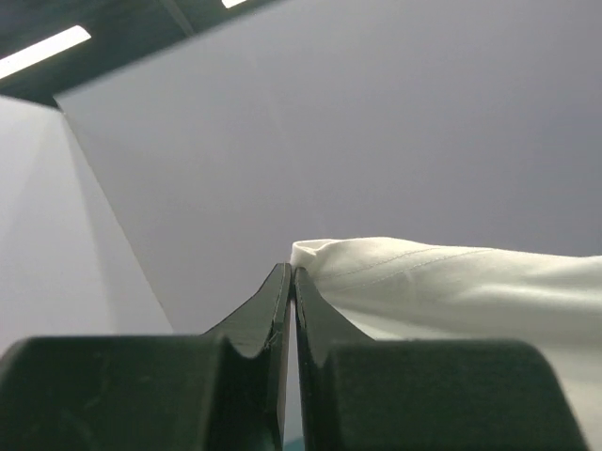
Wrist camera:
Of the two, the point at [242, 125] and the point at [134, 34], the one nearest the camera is the point at [242, 125].
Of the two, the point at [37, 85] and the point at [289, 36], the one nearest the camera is the point at [289, 36].
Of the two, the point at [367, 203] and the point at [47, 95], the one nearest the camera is the point at [367, 203].
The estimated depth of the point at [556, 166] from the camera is 0.66 m.
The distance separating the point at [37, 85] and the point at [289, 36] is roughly 2.73 m.
